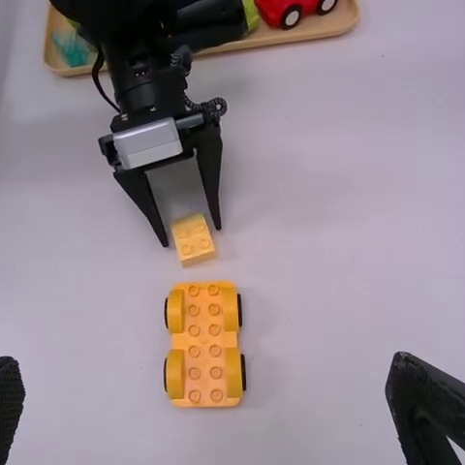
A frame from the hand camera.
How far is the yellow block at pixel column 192, row 232 from the end effector fingertips? Give it in centimeters.
Answer: 24.1 cm
